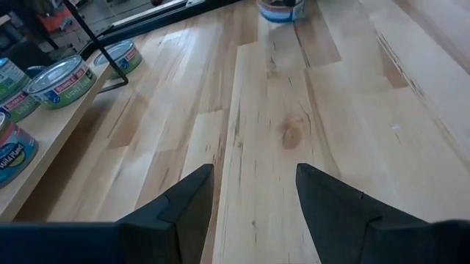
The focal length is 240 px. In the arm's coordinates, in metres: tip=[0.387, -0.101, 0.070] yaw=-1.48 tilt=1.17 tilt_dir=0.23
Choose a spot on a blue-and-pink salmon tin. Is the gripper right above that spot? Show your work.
Blue-and-pink salmon tin: pixel (18, 144)
Where the gripper would land: (288, 241)
Gap right in the image ~ -0.257 m
Gap up in the image ~ 0.107 m
Image right, in the arm's axes = (cos(yaw), sin(yaw)) = (cos(-1.48), sin(-1.48)) = (0.091, -0.996)
Image up, in the arm's axes = (-sin(yaw), cos(yaw)) = (0.996, 0.091)
Move = gap right * image right + gap up * image up = -0.257 * (0.091, -0.996) + 0.107 * (0.996, 0.091) = (0.083, 0.266) m
Target = tip + move = (0.387, -0.101) + (0.083, 0.266) = (0.470, 0.165) m
Length of the move = sqrt(0.083**2 + 0.266**2) = 0.279 m
Lined up (within 0.02 m)? 0.279 >= 0.02, so no
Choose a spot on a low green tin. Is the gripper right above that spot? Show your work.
Low green tin: pixel (66, 80)
Where the gripper would land: (288, 241)
Gap right in the image ~ -0.252 m
Gap up in the image ~ 0.213 m
Image right, in the arm's axes = (cos(yaw), sin(yaw)) = (cos(-1.48), sin(-1.48)) = (0.091, -0.996)
Image up, in the arm's axes = (-sin(yaw), cos(yaw)) = (0.996, 0.091)
Move = gap right * image right + gap up * image up = -0.252 * (0.091, -0.996) + 0.213 * (0.996, 0.091) = (0.189, 0.270) m
Target = tip + move = (0.387, -0.101) + (0.189, 0.270) = (0.576, 0.169) m
Length of the move = sqrt(0.189**2 + 0.270**2) = 0.330 m
Lined up (within 0.02 m)? 0.330 >= 0.02, so no
